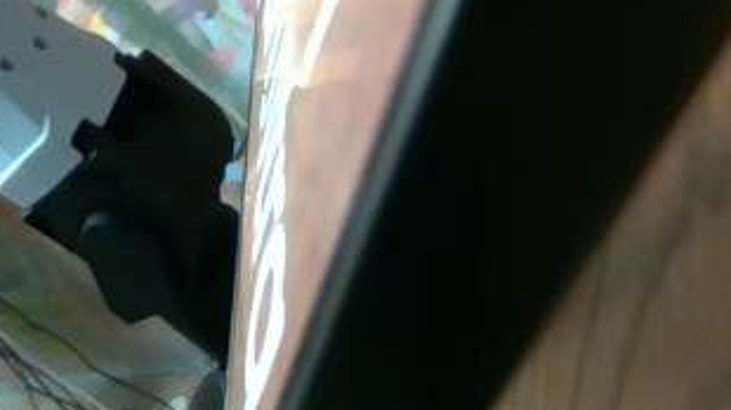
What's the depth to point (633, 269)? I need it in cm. Around 32 cm.
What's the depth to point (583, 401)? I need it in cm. Around 30 cm.
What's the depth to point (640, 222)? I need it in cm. Around 34 cm.
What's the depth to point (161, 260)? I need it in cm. Around 32 cm.
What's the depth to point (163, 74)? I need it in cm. Around 31 cm.
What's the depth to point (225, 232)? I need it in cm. Around 35 cm.
